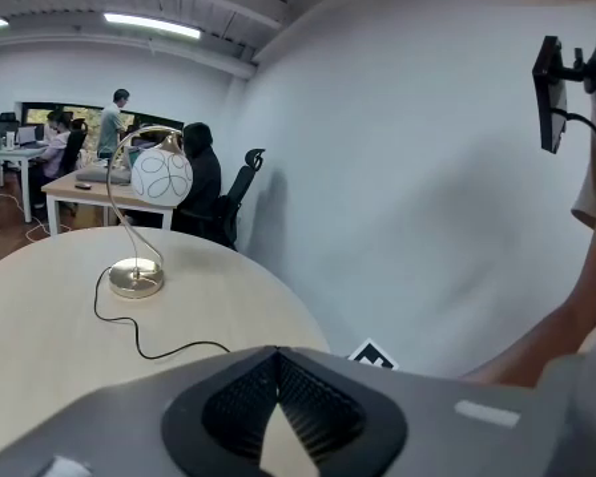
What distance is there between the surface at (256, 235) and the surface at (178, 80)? Approx. 3234 mm.
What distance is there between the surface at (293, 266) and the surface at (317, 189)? Approx. 483 mm.
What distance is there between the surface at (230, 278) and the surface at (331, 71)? Approx. 1463 mm.
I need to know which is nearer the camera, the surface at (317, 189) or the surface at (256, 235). The surface at (317, 189).
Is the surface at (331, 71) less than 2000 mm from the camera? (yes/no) Yes.
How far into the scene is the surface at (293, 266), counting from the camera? Approx. 1228 mm.
